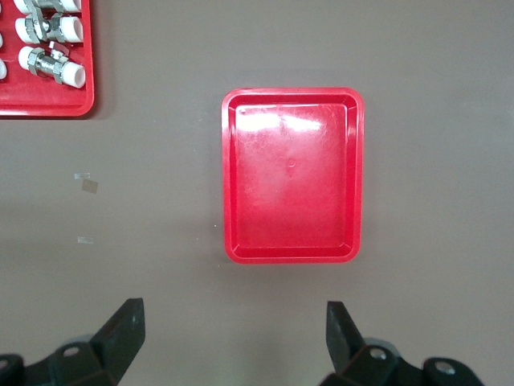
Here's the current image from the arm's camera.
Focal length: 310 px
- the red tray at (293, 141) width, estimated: 0.261 m.
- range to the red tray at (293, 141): 0.609 m.
